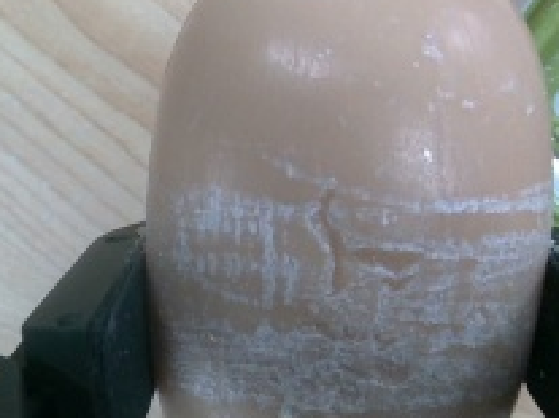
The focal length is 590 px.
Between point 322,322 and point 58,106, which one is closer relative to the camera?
point 322,322

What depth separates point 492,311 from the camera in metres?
0.077

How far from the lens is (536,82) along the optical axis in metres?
0.078

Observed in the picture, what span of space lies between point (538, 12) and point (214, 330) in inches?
4.32

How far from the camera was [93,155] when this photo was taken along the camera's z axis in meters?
0.180

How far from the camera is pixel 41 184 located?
0.182m

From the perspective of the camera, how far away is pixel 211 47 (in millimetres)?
76

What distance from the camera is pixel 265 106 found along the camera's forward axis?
7.2 centimetres

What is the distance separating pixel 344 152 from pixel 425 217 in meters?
0.013

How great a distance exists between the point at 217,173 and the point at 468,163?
31 mm

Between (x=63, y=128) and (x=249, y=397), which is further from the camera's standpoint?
(x=63, y=128)

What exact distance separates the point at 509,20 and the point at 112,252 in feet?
0.209

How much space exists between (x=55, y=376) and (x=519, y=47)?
7.1 centimetres

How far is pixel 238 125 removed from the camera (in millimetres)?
73

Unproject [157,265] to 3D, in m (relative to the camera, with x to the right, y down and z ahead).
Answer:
(-0.017, 0.008, 0.083)

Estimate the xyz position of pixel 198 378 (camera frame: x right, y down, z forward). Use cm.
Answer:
(-1.1, 2.4, 8.2)

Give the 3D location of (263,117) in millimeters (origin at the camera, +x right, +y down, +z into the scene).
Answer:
(-2, -11, 72)

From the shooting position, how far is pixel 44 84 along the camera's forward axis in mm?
176

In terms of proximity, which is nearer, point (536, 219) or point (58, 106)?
point (536, 219)

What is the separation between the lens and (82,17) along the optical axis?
17.2cm
